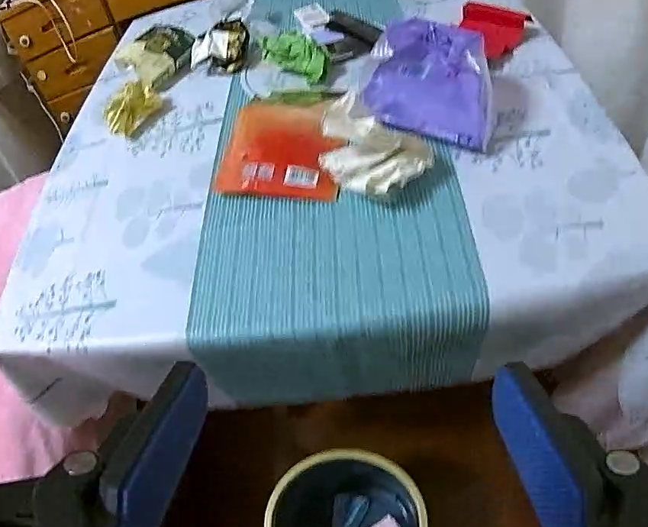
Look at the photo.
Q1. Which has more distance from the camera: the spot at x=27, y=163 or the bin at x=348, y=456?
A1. spot at x=27, y=163

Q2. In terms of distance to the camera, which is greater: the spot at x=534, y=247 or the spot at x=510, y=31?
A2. spot at x=510, y=31

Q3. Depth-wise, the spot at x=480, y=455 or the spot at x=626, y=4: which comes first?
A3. spot at x=626, y=4

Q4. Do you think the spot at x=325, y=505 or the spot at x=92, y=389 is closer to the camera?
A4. spot at x=92, y=389

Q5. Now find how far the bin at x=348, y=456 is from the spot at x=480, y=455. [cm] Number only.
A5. 33

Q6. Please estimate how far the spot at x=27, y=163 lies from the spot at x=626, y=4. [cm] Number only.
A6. 157

